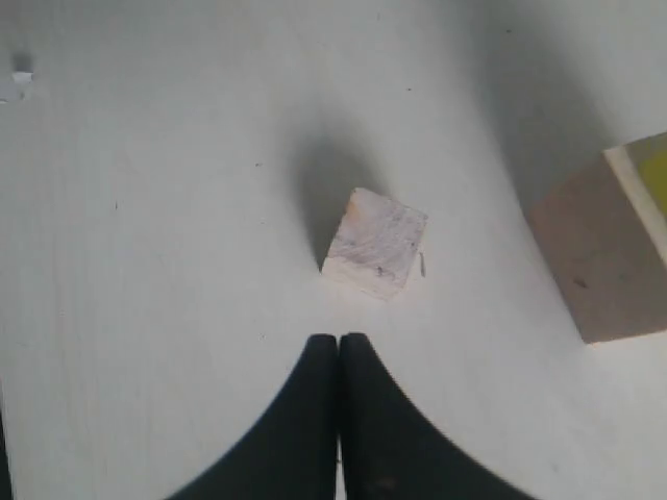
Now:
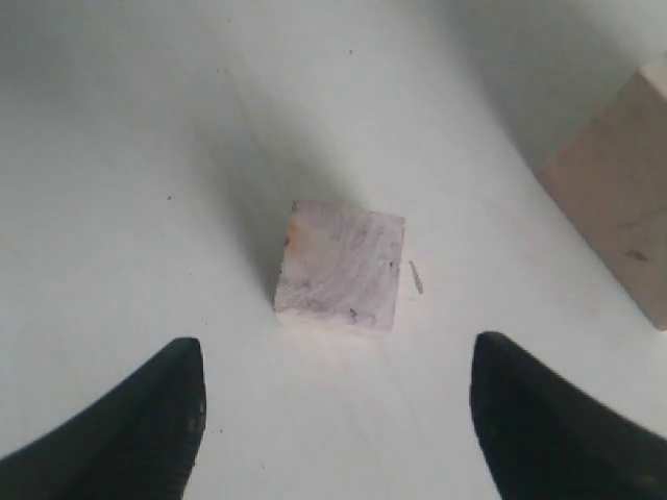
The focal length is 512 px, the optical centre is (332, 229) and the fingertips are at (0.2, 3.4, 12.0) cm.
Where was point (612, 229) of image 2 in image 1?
[568, 260]
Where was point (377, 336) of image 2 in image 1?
[387, 296]
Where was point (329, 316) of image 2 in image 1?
[363, 268]
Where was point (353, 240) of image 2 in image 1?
[390, 221]
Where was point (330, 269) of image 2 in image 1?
[371, 237]
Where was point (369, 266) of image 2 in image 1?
[397, 241]
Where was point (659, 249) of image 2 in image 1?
[596, 280]
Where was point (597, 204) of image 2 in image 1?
[562, 241]
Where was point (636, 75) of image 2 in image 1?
[600, 155]
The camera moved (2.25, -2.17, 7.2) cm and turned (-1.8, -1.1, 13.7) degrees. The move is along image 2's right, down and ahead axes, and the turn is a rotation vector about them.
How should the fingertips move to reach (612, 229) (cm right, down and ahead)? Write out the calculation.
In image 1: (568, 260)
Lens distortion: small
Corrected for the turn = (568, 260) rotated by (1.8, 1.1, -13.7) degrees = (579, 186)
Shift in y = 186 - 229 = -43 px
Pixels from centre = 186 - 229 = -43 px
Depth = (focal length * move down - pixels from centre * move ahead) / shift = (512 * (-2.17) - (-43) * 7.2) / (-43) = (-1111.04 - (-309.6)) / (-43) = -801.44 / (-43) = 18.6 cm
Right of the camera = (x - centre x) * depth / focal length = (612 - 332) * 18.6 / 512 = 10.2 cm
Down from the camera = (y - centre y) * depth / focal length = (229 - 229) * 18.6 / 512 = 0.0 cm
Offset = (right, down, depth) - fingertips = (10.2, 0.0, 18.6) - (0.2, 3.4, 12.0) = (10.0, -3.4, 6.6) cm
Would closing now pinch that exact spot? no
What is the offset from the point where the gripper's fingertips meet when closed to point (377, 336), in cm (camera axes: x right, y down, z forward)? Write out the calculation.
In image 1: (387, 296)
Lens distortion: small
Corrected for the turn = (387, 296) rotated by (1.8, 1.1, -13.7) degrees = (409, 264)
Shift in y = 264 - 336 = -72 px
Pixels from centre = 264 - 229 = 35 px
Depth = (focal length * move down - pixels from centre * move ahead) / shift = (512 * (-2.17) - 35 * 7.2) / (-72) = (-1111.04 - 252) / (-72) = -1363.04 / (-72) = 18.9 cm
Right of the camera = (x - centre x) * depth / focal length = (377 - 332) * 18.9 / 512 = 1.7 cm
Down from the camera = (y - centre y) * depth / focal length = (336 - 229) * 18.9 / 512 = 3.9 cm
Offset = (right, down, depth) - fingertips = (1.7, 3.9, 18.9) - (0.2, 3.4, 12.0) = (1.5, 0.5, 6.9) cm
Would closing now pinch that exact spot? no
